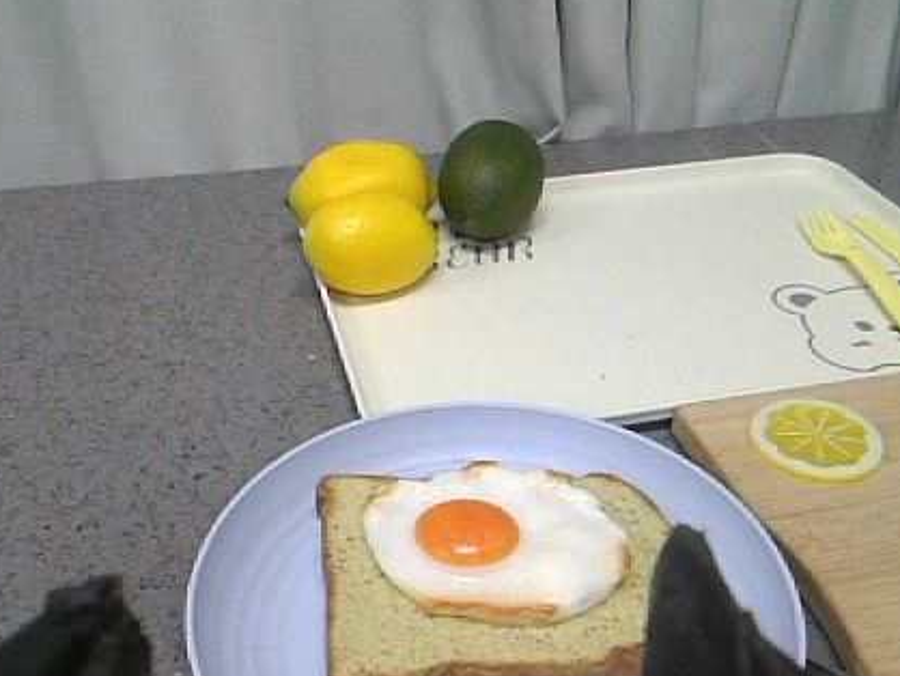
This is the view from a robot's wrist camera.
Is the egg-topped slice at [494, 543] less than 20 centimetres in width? Yes.
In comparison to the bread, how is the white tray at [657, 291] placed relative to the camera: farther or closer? Farther.
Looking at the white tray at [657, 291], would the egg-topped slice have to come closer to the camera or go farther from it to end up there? Farther.
